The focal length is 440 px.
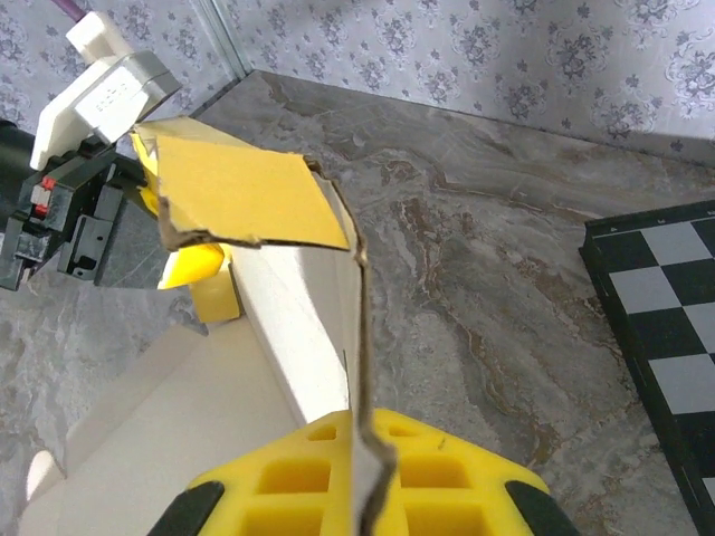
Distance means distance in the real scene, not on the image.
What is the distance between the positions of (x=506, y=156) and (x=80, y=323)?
1.858ft

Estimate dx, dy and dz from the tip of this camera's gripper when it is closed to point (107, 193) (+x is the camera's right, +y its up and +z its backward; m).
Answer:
(-0.134, 0.075, -0.135)

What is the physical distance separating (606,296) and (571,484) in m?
0.16

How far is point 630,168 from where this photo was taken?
476mm

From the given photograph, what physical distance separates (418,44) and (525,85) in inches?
5.89

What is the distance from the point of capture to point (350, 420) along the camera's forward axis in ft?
0.28

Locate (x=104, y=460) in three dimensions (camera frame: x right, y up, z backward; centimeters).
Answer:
(-24.3, -18.3, -41.2)

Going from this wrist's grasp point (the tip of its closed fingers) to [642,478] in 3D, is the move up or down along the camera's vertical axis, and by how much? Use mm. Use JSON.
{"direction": "down", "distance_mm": 115}

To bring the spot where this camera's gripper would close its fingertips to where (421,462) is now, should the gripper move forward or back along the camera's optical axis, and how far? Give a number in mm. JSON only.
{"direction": "back", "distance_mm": 22}

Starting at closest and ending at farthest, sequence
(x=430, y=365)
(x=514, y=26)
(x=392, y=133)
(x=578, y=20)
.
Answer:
(x=430, y=365)
(x=578, y=20)
(x=514, y=26)
(x=392, y=133)

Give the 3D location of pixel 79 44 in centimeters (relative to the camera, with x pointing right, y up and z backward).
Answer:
(-14.2, 11.4, -21.9)

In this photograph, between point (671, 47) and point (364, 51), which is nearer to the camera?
point (671, 47)

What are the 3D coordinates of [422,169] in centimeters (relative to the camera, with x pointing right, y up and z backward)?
(8.1, 12.6, -55.5)

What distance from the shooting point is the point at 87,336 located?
0.52 m

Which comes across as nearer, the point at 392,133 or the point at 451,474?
the point at 451,474

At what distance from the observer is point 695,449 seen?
27.8 centimetres

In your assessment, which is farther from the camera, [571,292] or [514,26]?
[514,26]

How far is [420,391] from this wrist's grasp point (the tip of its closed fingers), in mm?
307

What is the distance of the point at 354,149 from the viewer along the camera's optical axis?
0.61 metres

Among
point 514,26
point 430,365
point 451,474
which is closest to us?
point 451,474

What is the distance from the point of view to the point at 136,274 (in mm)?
248

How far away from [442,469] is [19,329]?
66.9cm

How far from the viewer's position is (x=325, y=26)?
63.8cm

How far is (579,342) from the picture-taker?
14.87 inches

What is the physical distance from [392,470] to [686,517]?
0.34 m

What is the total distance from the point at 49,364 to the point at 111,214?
39.1 centimetres

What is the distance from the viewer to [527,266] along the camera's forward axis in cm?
43.5
